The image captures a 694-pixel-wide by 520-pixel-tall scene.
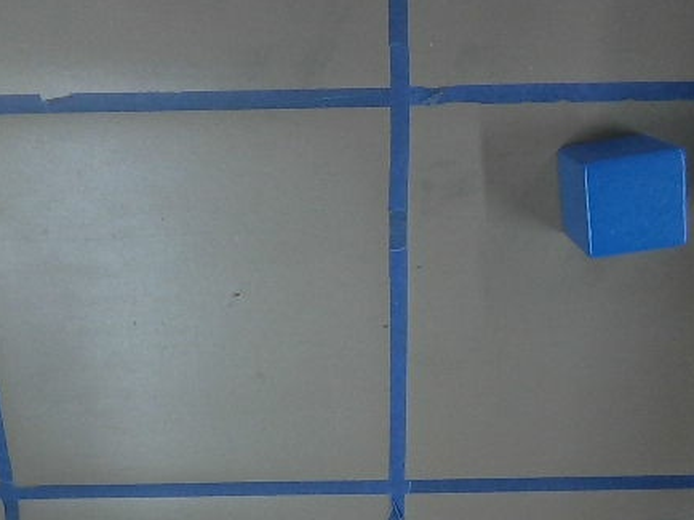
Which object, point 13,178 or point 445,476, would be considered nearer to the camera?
point 13,178

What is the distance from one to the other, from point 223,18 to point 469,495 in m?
0.32

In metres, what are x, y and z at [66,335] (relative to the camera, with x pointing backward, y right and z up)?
(-0.439, -0.165, -0.044)

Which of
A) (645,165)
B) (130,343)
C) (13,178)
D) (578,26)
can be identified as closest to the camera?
(645,165)

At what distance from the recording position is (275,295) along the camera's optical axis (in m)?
0.43

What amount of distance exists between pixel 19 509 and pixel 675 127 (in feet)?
1.49

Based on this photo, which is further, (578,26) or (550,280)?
(550,280)

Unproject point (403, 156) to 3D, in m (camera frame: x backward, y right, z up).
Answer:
(-0.406, 0.031, 0.057)

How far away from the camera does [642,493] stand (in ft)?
1.53

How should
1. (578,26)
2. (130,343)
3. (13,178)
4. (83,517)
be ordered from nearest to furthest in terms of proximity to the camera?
1. (578,26)
2. (13,178)
3. (130,343)
4. (83,517)

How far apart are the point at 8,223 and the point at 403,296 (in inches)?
8.91

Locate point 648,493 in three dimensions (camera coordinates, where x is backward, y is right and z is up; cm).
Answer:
(-46.6, 19.1, -14.8)

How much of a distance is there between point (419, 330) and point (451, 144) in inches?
4.30

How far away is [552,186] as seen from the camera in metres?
0.41

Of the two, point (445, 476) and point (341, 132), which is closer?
point (341, 132)

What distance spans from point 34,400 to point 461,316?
0.860 feet

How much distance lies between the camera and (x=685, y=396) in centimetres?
44.6

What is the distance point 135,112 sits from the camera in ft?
1.32

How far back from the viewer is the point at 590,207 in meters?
0.36

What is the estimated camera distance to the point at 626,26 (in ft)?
1.27

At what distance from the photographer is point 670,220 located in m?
0.36

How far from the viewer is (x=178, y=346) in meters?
0.44

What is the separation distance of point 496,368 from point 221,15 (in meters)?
0.25
